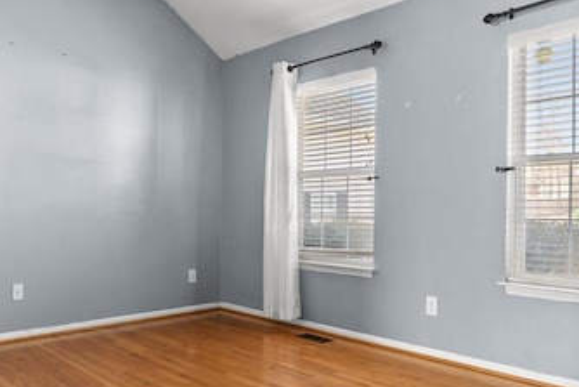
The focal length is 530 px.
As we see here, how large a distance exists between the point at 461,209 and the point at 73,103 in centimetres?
319

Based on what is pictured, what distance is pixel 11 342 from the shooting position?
12.9 feet

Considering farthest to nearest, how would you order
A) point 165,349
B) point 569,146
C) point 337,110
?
point 337,110 → point 165,349 → point 569,146

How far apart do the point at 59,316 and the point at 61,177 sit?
116 cm

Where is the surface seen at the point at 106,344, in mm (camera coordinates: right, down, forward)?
(-1417, 1167, 3977)

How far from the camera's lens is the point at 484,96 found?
3.63 meters

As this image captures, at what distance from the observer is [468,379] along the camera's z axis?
3.41 meters

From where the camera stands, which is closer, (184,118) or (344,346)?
(344,346)

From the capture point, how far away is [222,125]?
18.3ft

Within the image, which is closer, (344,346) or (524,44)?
(524,44)

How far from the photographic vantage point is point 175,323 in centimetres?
478

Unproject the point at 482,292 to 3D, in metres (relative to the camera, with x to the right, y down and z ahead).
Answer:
(1.24, 0.65, 3.60)

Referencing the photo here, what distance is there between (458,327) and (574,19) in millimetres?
2003

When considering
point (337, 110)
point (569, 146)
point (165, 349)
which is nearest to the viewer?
point (569, 146)

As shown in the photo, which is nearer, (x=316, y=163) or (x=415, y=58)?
(x=415, y=58)

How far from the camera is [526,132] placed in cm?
349

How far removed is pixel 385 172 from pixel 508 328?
53.8 inches

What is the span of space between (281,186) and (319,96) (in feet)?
2.80

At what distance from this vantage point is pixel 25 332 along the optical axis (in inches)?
160

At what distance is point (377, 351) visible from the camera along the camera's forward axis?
4.01 metres

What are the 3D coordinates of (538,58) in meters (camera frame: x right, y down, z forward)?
(1.50, -0.82, 3.46)

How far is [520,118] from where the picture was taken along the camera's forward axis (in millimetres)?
3512

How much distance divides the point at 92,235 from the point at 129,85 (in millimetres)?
1408
